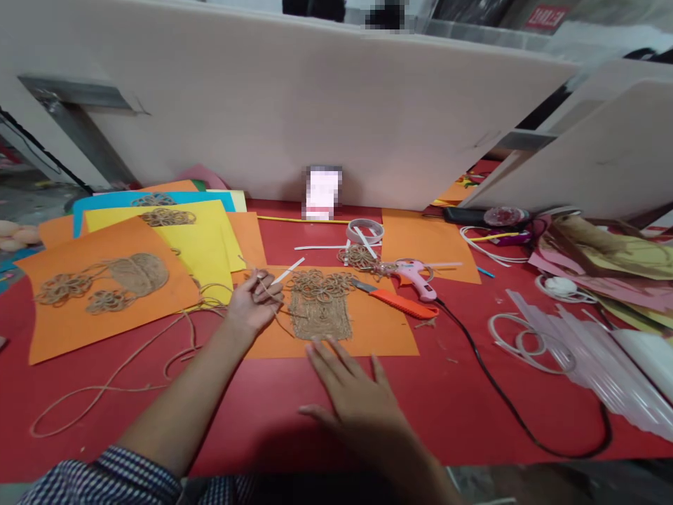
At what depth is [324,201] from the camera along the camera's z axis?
561 millimetres

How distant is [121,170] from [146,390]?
57.8cm

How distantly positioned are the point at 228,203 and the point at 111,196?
21.6 cm

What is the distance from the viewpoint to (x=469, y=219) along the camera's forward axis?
0.649 meters

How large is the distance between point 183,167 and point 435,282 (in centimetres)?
64.8

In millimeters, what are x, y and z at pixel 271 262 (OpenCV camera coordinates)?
(-134, 26, 440)

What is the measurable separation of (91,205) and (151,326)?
0.330 meters

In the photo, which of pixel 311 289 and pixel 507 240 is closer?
pixel 311 289

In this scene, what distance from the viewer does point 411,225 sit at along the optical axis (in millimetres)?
625

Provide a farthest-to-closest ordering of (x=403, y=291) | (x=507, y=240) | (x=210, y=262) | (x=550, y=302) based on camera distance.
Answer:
1. (x=507, y=240)
2. (x=550, y=302)
3. (x=403, y=291)
4. (x=210, y=262)

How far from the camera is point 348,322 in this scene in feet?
1.205

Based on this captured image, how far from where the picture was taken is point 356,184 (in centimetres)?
57.1

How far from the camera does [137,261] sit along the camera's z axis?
332 millimetres

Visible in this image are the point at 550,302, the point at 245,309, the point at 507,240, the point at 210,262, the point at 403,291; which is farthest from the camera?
the point at 507,240

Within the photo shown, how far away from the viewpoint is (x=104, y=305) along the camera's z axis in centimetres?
29.4

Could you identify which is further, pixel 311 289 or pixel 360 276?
pixel 360 276

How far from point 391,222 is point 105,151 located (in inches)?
27.09

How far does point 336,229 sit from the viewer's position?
21.53 inches

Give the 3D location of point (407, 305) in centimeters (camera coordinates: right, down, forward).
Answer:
(12.4, 12.3, 40.7)

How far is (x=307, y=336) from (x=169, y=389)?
0.595 ft

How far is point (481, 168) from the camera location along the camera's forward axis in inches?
38.52

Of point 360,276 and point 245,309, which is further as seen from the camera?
point 360,276

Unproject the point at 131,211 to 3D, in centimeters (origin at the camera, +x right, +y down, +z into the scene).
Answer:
(-37.7, -10.0, 36.3)
